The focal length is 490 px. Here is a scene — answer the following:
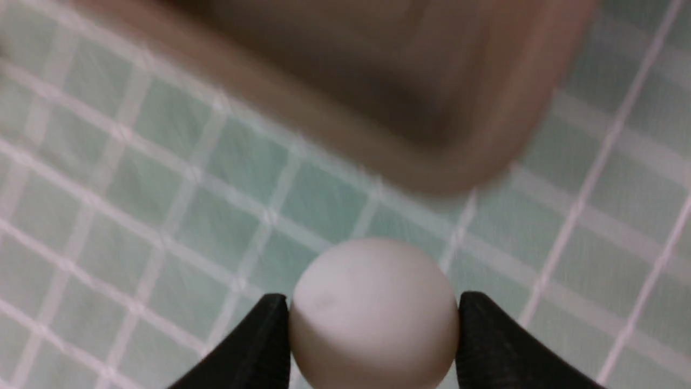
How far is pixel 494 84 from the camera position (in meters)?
0.19

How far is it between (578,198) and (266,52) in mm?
183

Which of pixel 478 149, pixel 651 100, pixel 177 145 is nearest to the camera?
pixel 478 149

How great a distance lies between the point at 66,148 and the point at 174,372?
14.5cm

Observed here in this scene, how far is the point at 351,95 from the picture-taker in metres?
0.26

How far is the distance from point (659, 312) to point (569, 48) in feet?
0.55

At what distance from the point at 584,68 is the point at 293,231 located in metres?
0.18

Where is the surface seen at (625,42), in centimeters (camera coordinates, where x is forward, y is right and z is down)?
(24.9, 13.7, -8.2)

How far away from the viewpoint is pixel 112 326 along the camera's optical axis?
0.956ft

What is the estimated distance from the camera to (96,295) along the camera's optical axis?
0.29 meters

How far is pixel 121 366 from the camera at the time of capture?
0.29 metres

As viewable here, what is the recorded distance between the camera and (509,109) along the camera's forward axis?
6.66 inches

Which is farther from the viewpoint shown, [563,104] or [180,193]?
[180,193]

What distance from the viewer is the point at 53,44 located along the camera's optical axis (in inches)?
11.13

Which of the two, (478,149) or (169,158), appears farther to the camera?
(169,158)

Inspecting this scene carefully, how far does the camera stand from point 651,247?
25.6cm

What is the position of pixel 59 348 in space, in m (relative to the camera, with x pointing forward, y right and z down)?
(0.296, -0.178, 0.088)

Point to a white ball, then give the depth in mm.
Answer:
[373,319], 101 mm
